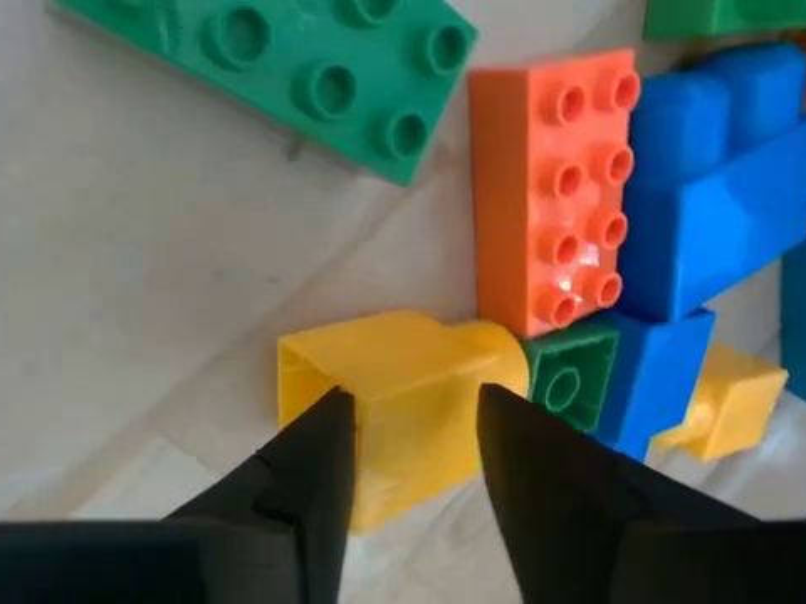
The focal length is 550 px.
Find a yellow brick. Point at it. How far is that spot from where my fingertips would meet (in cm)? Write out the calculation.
Where the fingertips would meet: at (412, 402), depth ≈ 11.0 cm
Yellow brick: at (383, 395), depth ≈ 9.6 cm
Ahead = object depth - fingertip depth = 9.6 - 11.0 = -1.4 cm
Right of the fingertips ≈ -0.6 cm
Down from the fingertips ≈ -0.4 cm
Straight-line distance = sqrt(ahead^2 + right^2 + down^2) = sqrt((-1.4)^2 + (-0.6)^2 + (-0.4)^2) = 1.6 cm
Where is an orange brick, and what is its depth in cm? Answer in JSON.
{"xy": [558, 185], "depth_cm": 11.6}
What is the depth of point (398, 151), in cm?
9.6
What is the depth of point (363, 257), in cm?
12.3
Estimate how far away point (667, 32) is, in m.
0.14
